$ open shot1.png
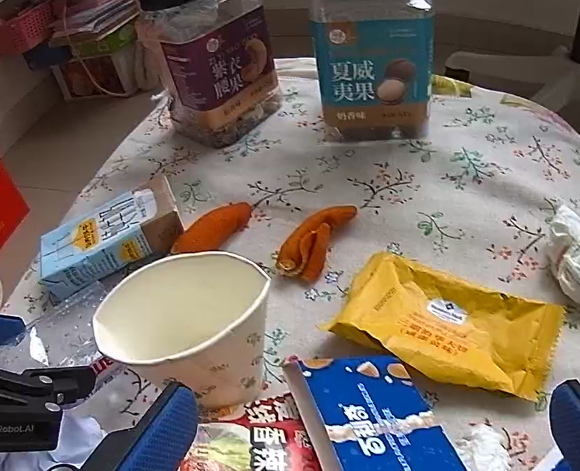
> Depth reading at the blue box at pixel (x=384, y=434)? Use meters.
0.164
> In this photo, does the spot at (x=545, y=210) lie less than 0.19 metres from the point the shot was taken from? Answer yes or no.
No
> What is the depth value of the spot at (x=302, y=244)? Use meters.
0.279
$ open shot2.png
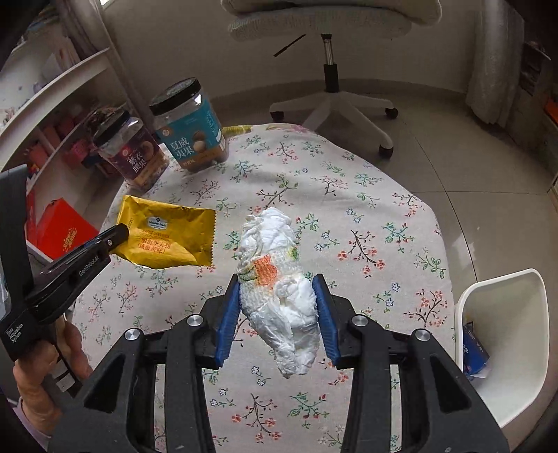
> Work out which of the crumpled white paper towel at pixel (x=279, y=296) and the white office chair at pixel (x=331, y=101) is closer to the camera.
crumpled white paper towel
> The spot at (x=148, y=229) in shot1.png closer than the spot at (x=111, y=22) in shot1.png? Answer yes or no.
Yes
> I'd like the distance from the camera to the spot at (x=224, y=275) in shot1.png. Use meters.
0.202
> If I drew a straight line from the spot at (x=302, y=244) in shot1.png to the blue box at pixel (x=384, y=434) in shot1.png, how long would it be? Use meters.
0.142
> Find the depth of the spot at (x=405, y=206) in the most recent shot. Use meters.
0.252
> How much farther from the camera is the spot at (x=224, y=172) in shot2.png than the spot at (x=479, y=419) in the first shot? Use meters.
0.148
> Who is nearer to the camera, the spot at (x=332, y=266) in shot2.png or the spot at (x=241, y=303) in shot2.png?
spot at (x=241, y=303) in shot2.png
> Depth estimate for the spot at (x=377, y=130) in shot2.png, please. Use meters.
0.607
